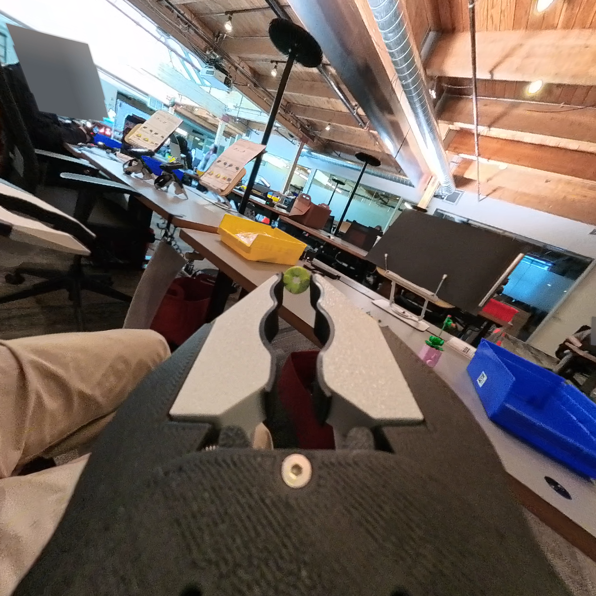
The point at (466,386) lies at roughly 635 mm from the camera.
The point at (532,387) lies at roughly 692 mm from the camera.
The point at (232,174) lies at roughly 1638 mm from the camera.
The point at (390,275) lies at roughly 975 mm from the camera.
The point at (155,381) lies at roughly 72 mm from the camera.
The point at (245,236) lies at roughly 994 mm from the camera.
